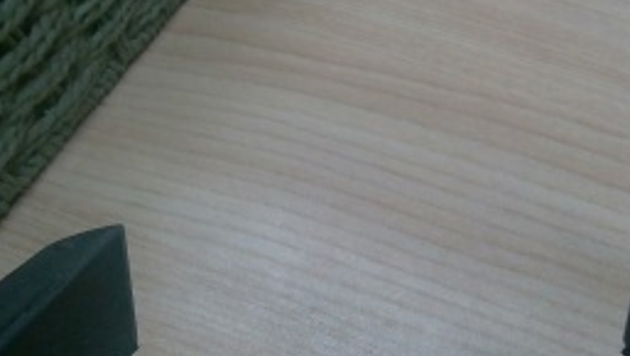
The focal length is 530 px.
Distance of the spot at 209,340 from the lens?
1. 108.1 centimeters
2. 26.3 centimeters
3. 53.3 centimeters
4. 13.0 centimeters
4.

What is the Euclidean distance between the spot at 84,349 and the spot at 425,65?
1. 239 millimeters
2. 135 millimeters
2.

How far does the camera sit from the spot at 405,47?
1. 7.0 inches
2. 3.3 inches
1.

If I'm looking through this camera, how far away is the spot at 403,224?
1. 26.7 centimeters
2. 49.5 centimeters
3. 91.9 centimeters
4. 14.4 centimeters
4.

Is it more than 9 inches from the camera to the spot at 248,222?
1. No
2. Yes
1.

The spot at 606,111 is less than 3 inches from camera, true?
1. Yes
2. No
2.

